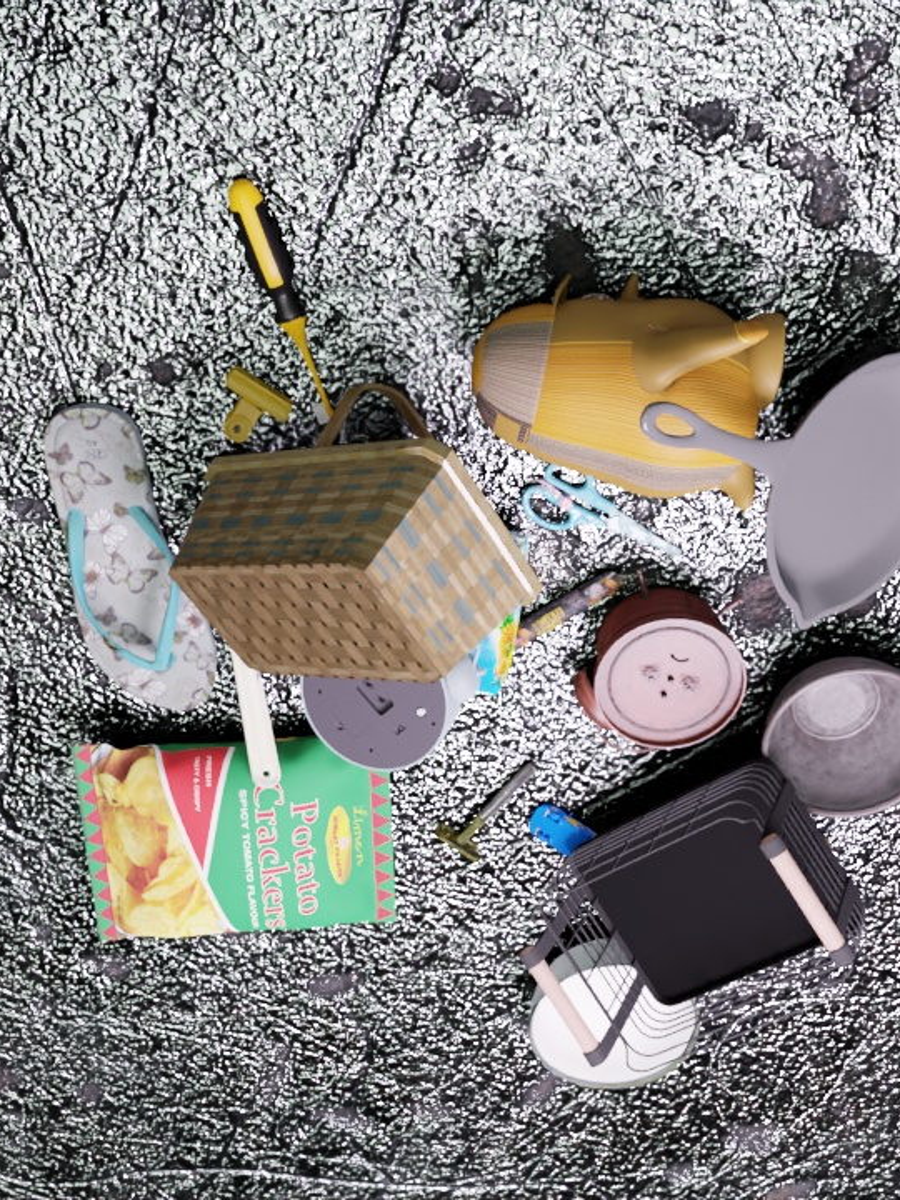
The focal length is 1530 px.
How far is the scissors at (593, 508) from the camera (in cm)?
118.0
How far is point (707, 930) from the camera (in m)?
1.143
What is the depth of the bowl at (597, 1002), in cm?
139.0
